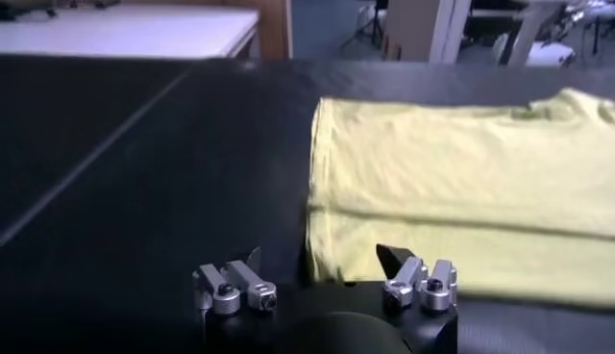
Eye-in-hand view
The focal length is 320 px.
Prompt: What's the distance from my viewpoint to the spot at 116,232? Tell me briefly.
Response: 314 millimeters.

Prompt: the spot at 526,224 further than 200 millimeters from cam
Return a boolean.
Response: true

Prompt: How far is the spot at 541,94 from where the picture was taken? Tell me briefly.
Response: I'd estimate 530 millimeters.

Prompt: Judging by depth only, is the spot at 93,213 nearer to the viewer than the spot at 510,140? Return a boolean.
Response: true

